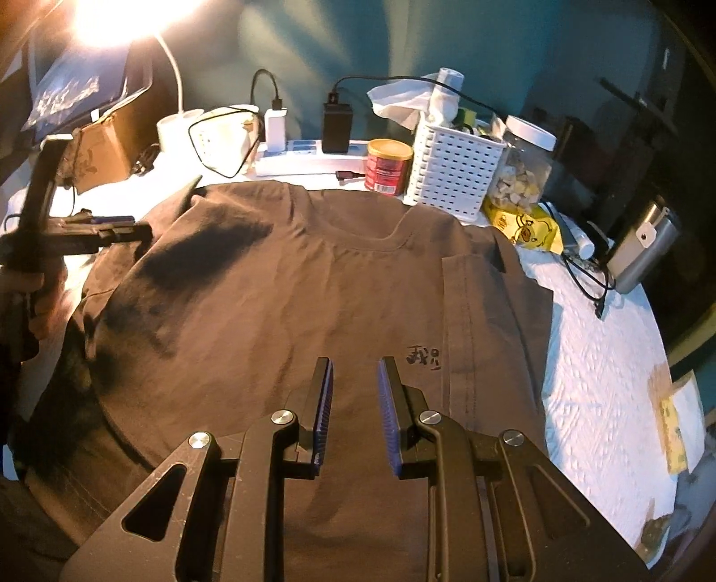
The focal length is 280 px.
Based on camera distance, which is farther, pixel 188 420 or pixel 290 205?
pixel 290 205

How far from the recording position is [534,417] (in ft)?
0.51

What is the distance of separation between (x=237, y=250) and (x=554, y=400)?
0.33 meters

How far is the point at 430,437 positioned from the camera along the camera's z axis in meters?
0.07

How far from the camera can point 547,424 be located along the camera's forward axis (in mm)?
172

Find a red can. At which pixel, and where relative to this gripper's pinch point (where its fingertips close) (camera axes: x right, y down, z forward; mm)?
(388,165), offset (39, -186, 175)

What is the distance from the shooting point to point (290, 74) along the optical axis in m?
0.28

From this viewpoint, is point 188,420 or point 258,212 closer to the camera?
point 188,420

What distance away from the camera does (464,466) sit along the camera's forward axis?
0.178 feet

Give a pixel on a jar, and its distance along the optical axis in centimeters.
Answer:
(523, 165), 25.3 centimeters

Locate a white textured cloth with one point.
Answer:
(594, 358)

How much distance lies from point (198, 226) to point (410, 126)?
0.27 meters

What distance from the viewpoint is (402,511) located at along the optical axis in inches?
5.22

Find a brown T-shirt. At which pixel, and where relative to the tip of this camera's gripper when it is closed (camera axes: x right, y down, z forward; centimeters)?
(313,290), offset (-3.6, -3.7, 10.4)

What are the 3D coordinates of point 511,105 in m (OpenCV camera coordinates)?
(0.193, -0.228, 0.243)

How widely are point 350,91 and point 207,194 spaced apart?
224 millimetres

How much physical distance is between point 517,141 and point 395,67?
0.17 meters

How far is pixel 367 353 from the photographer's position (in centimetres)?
20.3

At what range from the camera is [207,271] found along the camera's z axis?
222 millimetres

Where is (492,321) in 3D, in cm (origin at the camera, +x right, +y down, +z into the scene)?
(10.8, 2.4, 19.8)

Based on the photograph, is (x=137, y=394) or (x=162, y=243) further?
(x=162, y=243)

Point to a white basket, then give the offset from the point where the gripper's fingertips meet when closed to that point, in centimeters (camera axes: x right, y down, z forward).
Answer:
(451, 175), offset (10.9, -16.8, 15.2)

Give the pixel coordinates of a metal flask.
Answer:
(644, 246)
